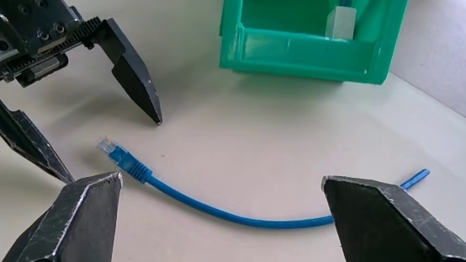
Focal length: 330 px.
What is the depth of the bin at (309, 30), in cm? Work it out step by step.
Physical size ≈ 11.5 cm
Endpoints: (219, 30), (399, 30)
Size in the image = 399 - 219 = 180 px
Depth = focal length * physical size / size in the image = 330 * 11.5 / 180 = 21.1 cm
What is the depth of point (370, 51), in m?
0.219
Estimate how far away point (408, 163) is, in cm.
22.8
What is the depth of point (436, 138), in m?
0.240
